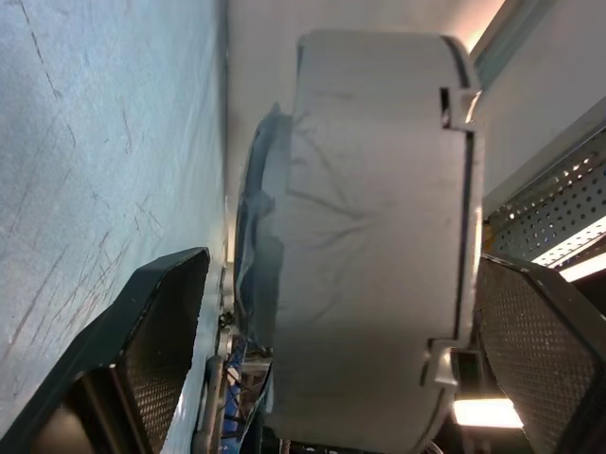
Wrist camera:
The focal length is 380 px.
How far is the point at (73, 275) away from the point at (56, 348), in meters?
0.027 meters
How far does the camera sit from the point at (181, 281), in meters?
0.083 meters
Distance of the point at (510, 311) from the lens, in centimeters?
8.0 centimeters
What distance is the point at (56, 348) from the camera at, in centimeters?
13.3 centimeters
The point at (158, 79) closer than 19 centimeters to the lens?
nope
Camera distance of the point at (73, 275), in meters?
0.142 meters
